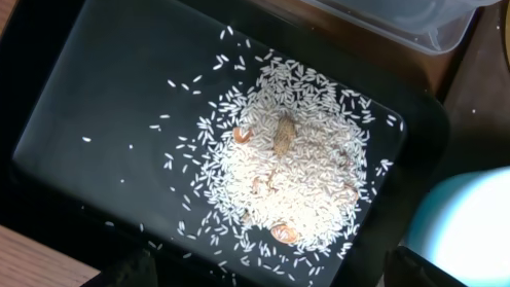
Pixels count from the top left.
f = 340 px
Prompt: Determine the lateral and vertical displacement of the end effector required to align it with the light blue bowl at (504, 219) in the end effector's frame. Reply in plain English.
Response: Aligning the claw with the light blue bowl at (504, 219) in gripper coordinates takes 15 cm right and 6 cm down.

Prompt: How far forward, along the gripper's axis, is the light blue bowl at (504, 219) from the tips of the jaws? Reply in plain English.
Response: Roughly 10 cm.

